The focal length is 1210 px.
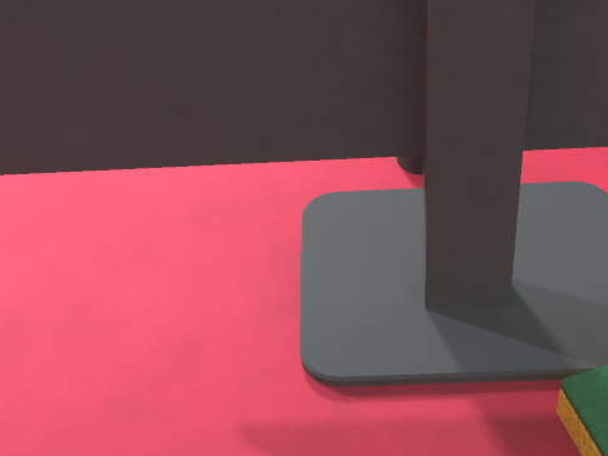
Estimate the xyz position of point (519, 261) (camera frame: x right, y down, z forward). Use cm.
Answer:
(14.5, 2.3, 82.0)

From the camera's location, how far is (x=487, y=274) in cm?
77.2

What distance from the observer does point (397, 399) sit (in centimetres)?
76.0

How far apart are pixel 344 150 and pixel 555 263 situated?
0.598 feet

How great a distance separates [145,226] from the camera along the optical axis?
2.888ft

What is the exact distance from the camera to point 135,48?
0.68m

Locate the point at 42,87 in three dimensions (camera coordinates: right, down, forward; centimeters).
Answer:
(-15.1, -8.1, 69.6)

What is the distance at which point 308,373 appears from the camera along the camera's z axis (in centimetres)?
77.4

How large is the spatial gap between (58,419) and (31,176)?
233mm

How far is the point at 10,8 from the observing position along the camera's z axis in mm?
656

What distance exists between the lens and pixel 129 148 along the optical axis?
28.75 inches

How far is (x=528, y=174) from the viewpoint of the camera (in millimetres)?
891

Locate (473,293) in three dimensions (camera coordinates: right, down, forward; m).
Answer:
(0.110, 0.042, 0.785)

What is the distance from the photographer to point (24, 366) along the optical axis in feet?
2.62
